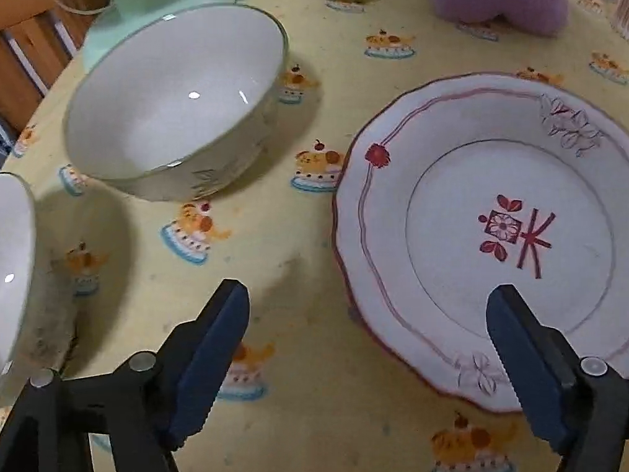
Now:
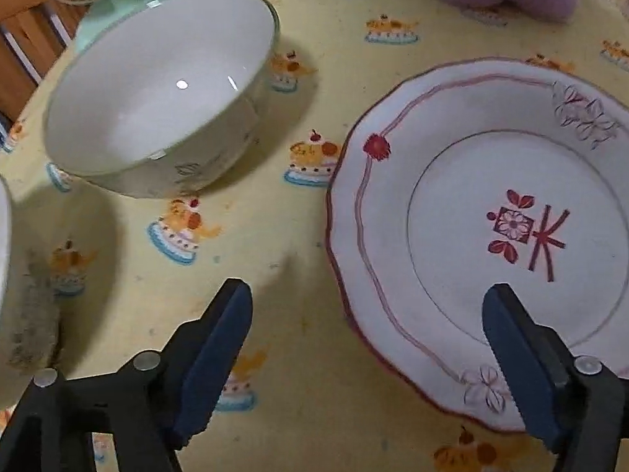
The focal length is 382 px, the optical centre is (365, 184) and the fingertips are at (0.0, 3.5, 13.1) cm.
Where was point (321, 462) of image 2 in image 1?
[326, 447]
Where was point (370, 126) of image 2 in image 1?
[372, 136]
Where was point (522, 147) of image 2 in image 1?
[512, 155]
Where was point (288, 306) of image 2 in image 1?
[294, 303]
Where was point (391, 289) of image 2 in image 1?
[391, 285]
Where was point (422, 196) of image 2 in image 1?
[419, 201]
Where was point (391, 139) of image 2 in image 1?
[391, 148]
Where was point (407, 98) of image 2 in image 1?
[405, 111]
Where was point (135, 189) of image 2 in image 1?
[151, 193]
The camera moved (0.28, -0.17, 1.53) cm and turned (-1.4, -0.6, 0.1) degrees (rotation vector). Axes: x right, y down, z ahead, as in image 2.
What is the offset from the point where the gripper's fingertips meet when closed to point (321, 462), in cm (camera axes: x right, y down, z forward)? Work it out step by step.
Match in image 1: (326, 447)
Lens distortion: too large to triangulate
Depth by eye ≈ 12.2 cm
Right of the camera ≈ -1.8 cm
Down from the camera ≈ 11.1 cm
Offset = (right, down, depth) − fingertips = (-1.8, 11.1, 12.2) − (0.0, 3.5, 13.1) = (-1.8, 7.6, -0.9) cm
Between the fingers? no
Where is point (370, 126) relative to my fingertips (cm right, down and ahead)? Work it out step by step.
Match in image 1: (372, 136)
Lens distortion: small
Without the rotation = (372, 136) rotated by (1.4, 0.6, -0.1) degrees = (376, 126)
Disparity in x = 376 − 370 = 6 px, too small to triangulate
Depth by eye ≈ 16.8 cm
Right of the camera = (x − centre x) × depth / focal length = (370 − 365) × 16.8 / 382 = 0.2 cm
Down from the camera = (y − centre y) × depth / focal length = (126 − 184) × 16.8 / 382 = -2.6 cm
Offset = (right, down, depth) − fingertips = (0.2, -2.6, 16.8) − (0.0, 3.5, 13.1) = (0.2, -6.1, 3.7) cm
Between the fingers? no
